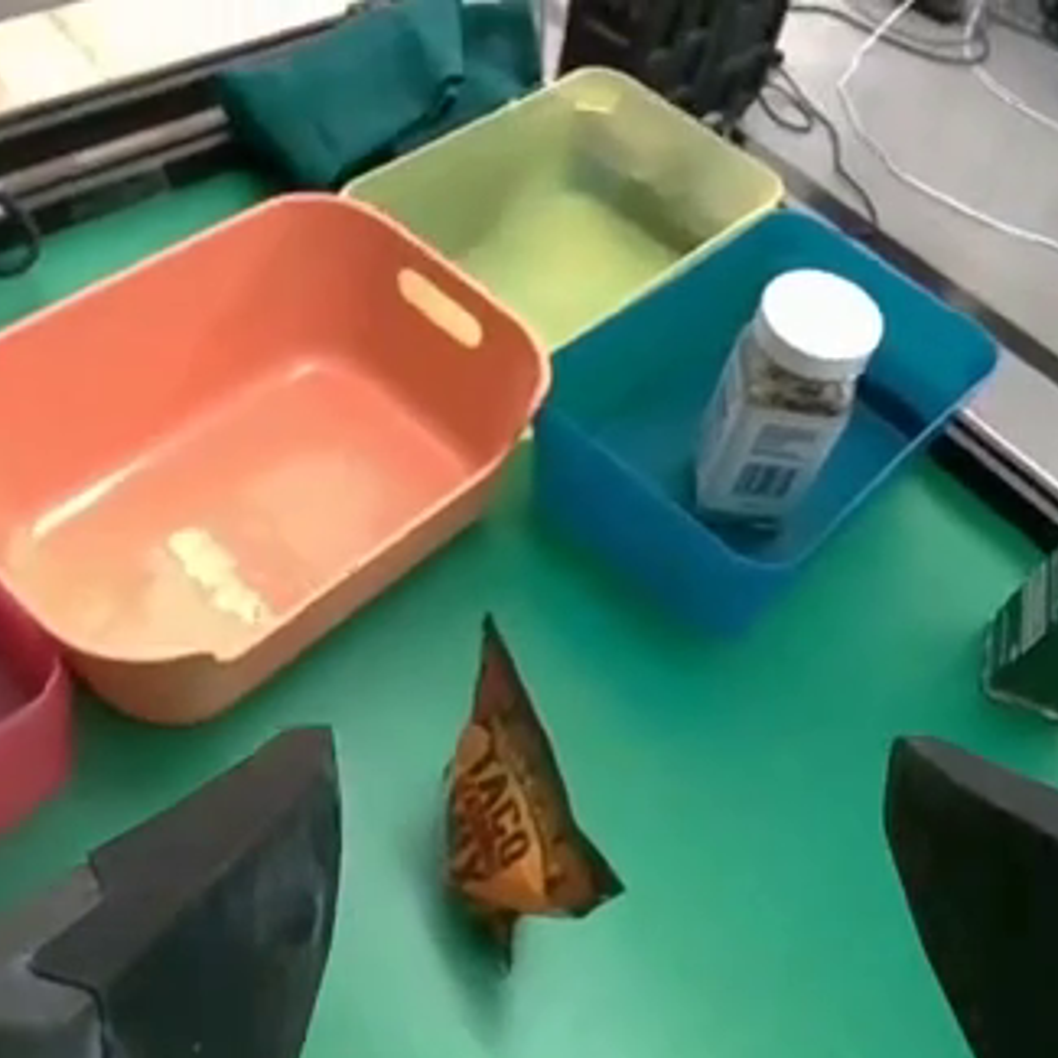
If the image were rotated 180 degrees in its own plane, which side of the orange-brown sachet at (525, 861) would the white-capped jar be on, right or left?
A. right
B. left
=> B.
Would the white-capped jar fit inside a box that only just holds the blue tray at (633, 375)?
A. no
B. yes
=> B.
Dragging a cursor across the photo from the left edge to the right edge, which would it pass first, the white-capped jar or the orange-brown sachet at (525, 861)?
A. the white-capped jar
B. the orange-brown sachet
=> B.
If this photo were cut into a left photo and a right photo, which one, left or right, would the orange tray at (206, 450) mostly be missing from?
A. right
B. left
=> A.
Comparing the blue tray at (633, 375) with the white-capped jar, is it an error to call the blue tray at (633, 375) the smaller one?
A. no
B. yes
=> B.
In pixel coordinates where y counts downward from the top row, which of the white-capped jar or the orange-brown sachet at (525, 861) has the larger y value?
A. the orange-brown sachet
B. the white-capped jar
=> A.
